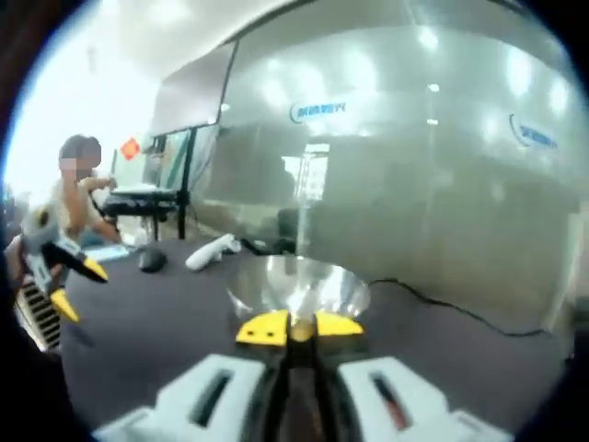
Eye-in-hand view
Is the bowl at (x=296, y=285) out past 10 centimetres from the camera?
yes
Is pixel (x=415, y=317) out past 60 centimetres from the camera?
no
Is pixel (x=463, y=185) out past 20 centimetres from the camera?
yes
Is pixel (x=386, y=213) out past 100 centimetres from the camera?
no
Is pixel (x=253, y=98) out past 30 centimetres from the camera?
yes
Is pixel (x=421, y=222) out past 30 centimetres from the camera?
yes
